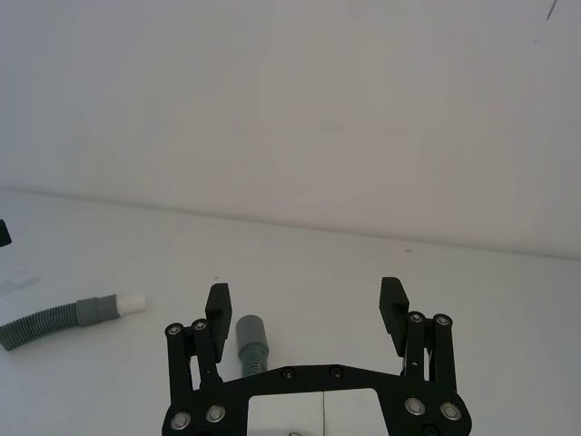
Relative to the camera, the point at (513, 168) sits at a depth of 49 centimeters.
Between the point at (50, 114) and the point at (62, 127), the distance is 2 centimeters.
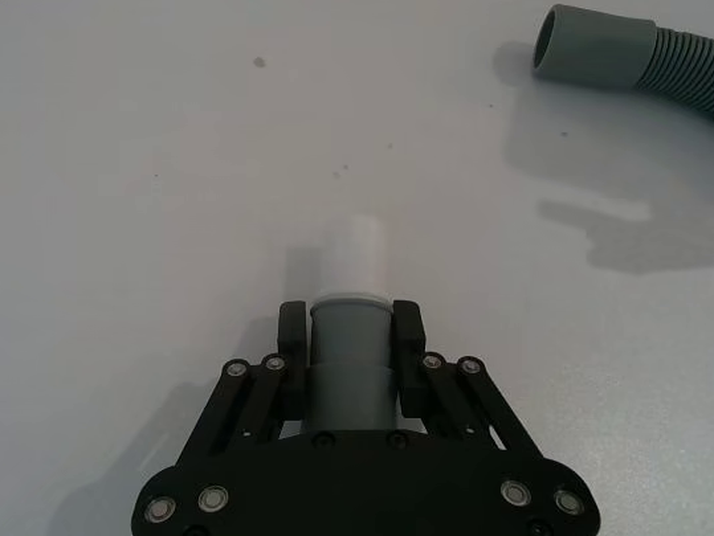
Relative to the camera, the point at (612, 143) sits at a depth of 23 centimeters.
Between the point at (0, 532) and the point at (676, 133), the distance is 28 centimeters.
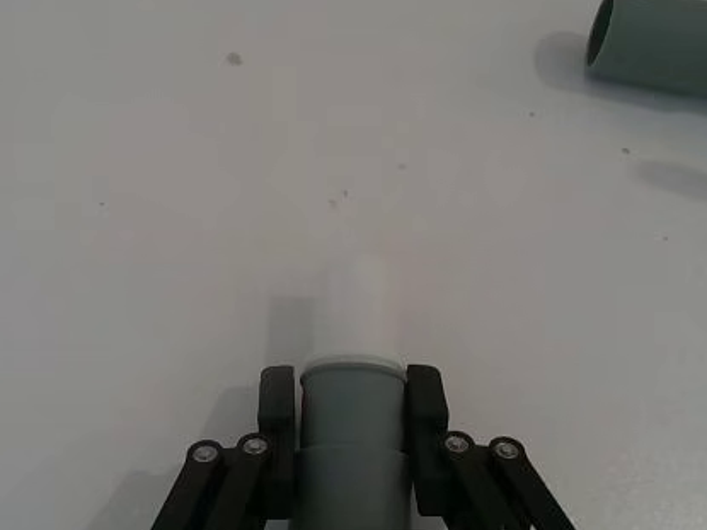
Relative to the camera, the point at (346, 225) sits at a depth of 20 centimeters.
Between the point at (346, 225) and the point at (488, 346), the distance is 5 centimeters.
